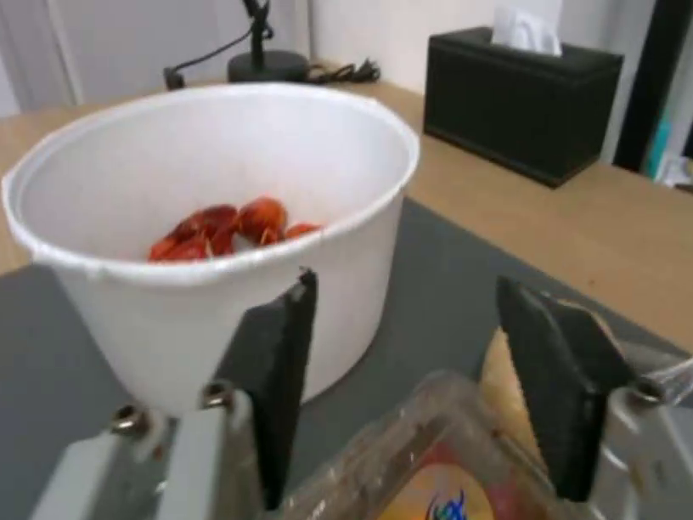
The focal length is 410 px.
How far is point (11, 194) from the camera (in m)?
0.203
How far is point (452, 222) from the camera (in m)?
0.416
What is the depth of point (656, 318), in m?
0.318
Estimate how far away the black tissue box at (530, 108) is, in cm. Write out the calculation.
Physical size ≈ 23.8 cm
Edge pixels: (426, 87), (606, 125)
Size in pixels = √((606 - 426)² + (125 - 87)²) = 184 px
Distance from the camera = focal length × physical size / size in pixels = 410 × 23.8 / 184 = 53.0 cm
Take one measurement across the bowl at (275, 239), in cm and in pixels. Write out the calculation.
Physical size ≈ 16.0 cm
Edge pixels: (54, 269), (397, 224)
Size in pixels = √((397 - 54)² + (269 - 224)²) = 346 px
